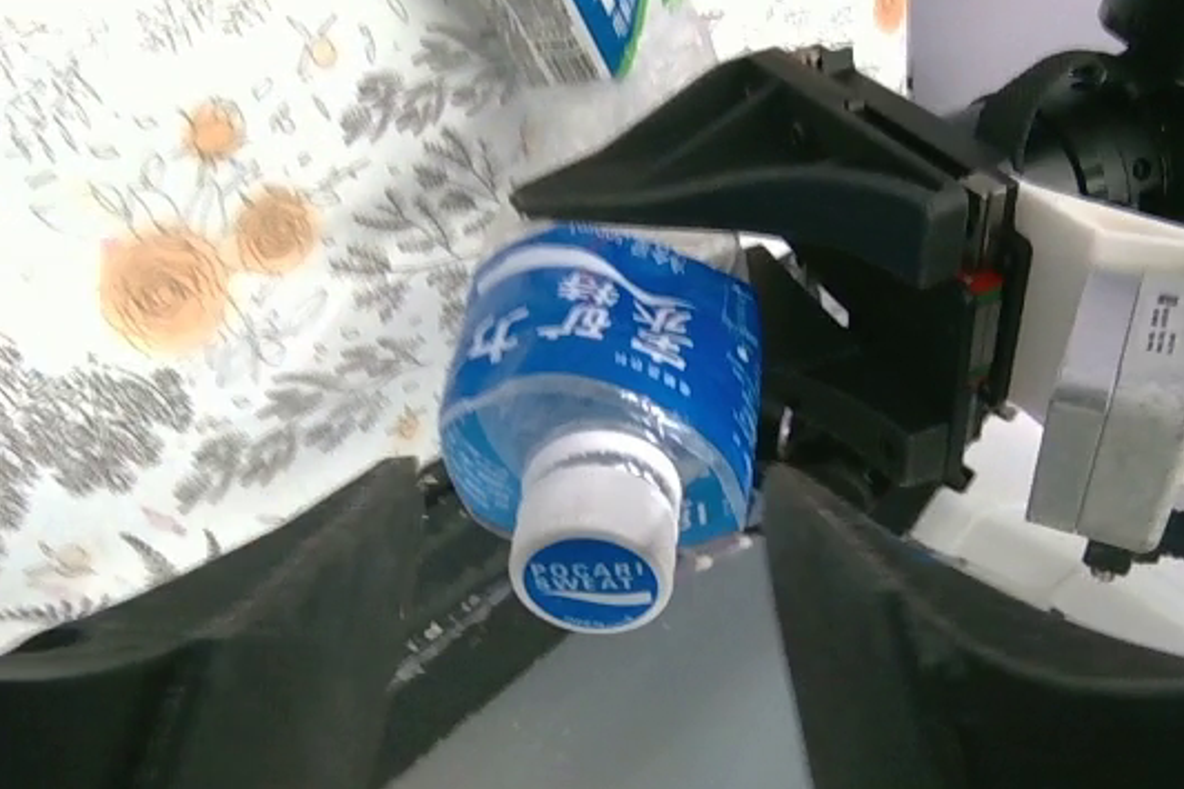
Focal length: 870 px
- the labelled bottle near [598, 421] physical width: 6.7 centimetres
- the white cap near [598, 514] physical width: 2.9 centimetres
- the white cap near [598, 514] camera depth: 15.1 centimetres
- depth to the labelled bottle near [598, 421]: 17.0 centimetres
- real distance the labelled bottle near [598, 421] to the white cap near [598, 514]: 2.5 centimetres
